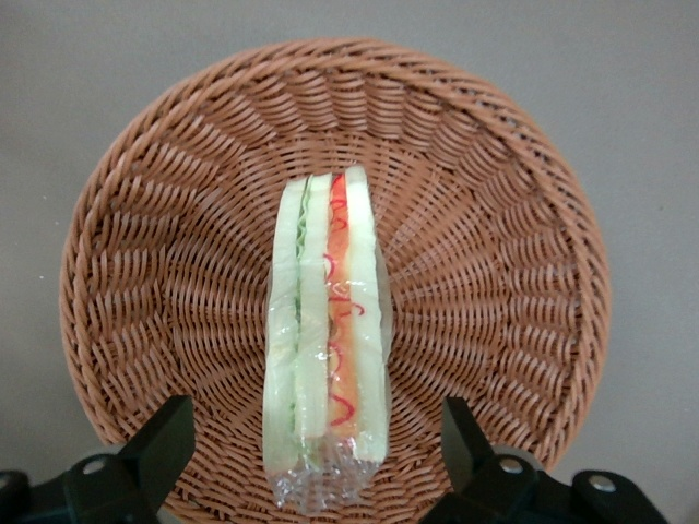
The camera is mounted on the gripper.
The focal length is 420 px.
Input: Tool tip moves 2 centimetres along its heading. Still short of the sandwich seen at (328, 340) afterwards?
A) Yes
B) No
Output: B
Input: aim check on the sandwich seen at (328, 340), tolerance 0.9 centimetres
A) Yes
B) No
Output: B
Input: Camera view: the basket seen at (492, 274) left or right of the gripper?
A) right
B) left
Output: A
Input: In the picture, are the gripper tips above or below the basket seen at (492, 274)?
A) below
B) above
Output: A
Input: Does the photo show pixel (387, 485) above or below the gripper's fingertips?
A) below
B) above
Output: A
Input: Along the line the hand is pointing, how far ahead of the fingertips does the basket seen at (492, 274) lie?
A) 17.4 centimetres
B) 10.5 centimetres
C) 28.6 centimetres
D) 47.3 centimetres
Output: B
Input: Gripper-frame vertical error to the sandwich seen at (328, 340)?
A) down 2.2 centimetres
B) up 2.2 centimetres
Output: B
